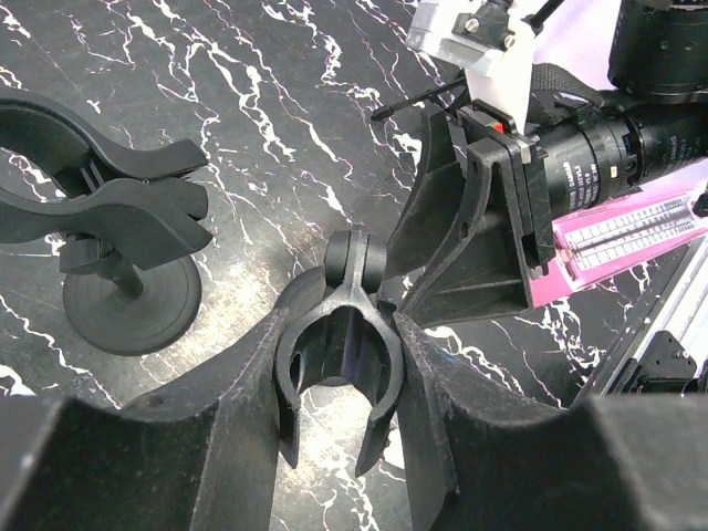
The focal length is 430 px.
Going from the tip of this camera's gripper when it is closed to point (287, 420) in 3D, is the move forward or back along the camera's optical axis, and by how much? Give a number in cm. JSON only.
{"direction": "back", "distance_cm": 3.4}

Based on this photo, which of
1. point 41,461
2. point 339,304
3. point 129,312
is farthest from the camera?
point 129,312

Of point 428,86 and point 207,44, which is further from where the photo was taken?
point 428,86

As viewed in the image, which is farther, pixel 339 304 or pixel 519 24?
pixel 519 24

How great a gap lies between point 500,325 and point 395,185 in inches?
7.85

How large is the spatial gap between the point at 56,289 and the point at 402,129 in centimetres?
39.0

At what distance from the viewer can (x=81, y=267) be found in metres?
0.195

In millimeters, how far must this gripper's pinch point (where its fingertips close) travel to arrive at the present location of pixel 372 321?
28

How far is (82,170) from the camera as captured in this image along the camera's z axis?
0.171 metres

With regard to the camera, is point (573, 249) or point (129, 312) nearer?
point (129, 312)

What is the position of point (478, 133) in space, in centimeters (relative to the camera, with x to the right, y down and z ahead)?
(6.8, -6.9, 22.1)

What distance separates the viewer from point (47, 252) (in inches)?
14.46

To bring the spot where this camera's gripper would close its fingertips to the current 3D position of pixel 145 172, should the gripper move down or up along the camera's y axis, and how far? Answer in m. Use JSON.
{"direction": "up", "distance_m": 0.057}

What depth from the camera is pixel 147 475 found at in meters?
0.047

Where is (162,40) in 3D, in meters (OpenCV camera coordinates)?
(-0.190, -0.237, 0.444)

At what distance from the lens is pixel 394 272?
0.315m

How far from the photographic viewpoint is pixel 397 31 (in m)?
0.545

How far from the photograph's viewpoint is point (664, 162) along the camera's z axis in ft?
0.756

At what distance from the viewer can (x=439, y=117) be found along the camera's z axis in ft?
0.865

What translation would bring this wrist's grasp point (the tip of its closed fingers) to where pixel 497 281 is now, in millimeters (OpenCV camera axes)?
(85, -11, 90)

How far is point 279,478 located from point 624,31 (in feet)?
1.303

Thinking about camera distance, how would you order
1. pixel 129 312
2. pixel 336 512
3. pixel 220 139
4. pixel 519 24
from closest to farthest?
pixel 519 24, pixel 129 312, pixel 336 512, pixel 220 139

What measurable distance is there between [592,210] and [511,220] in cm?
27.6

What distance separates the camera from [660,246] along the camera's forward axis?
38.3cm

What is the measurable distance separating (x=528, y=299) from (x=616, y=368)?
0.390 metres

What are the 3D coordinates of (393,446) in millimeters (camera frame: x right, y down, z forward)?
(45, 170, 414)

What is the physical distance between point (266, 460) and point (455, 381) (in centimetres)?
4.8
